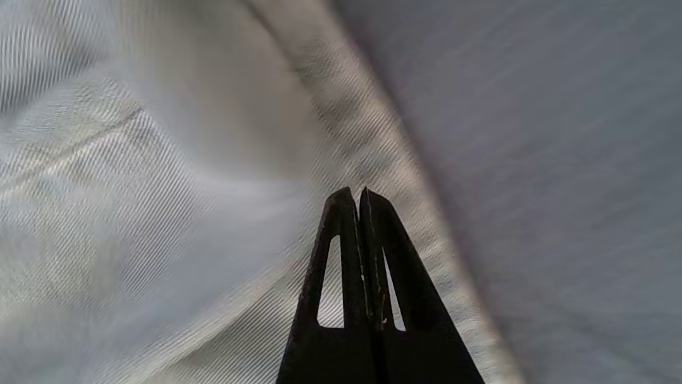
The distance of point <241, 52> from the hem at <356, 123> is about 4.1 centimeters.
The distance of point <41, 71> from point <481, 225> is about 15.7 centimeters.
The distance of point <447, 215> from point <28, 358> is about 17.7 centimeters.
